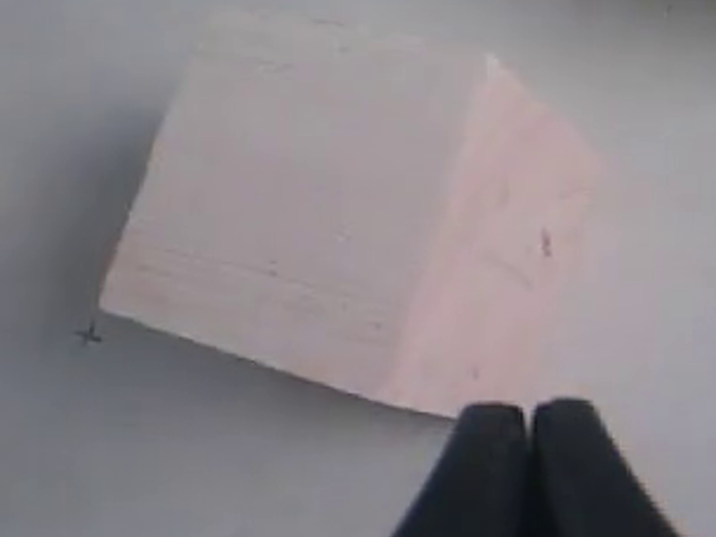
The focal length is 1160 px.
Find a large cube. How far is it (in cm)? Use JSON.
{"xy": [359, 213], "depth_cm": 25.6}
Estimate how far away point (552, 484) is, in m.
0.10
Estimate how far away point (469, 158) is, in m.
0.25
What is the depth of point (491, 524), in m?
0.09
